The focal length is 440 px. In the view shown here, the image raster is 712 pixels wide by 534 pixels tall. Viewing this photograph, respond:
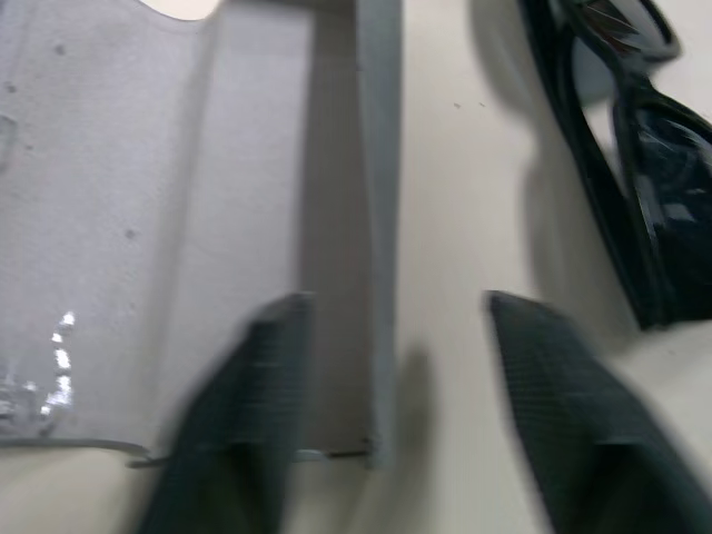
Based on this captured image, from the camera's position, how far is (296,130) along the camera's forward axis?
0.141m

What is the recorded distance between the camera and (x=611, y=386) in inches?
2.70

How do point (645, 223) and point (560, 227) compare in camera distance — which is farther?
point (560, 227)

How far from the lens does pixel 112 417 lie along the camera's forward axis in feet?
0.379

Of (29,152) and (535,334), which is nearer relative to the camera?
(535,334)

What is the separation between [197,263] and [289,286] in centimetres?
2.9

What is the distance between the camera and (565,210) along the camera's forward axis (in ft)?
0.438

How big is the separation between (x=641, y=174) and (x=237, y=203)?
0.367 feet

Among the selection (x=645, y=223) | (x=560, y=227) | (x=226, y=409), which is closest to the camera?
(x=226, y=409)

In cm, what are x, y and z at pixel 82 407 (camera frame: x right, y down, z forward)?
(-7.3, 3.8, 11.7)

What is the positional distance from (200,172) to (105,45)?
0.220ft

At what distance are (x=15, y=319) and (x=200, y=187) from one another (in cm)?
6.4

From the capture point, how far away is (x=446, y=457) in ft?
0.354

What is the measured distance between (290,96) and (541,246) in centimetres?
9.3

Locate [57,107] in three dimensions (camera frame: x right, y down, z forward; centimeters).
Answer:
(-10.0, -5.4, 14.5)

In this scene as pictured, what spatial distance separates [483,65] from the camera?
0.504 ft

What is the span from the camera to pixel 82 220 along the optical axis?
13.2 centimetres

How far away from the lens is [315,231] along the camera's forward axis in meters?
0.129

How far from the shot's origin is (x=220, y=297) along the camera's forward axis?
0.404 ft

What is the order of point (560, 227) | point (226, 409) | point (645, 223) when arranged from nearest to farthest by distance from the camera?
point (226, 409) < point (645, 223) < point (560, 227)

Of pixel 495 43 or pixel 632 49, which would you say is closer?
pixel 632 49

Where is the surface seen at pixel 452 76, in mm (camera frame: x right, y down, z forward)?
(34, -67, 152)

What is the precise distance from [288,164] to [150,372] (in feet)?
0.238
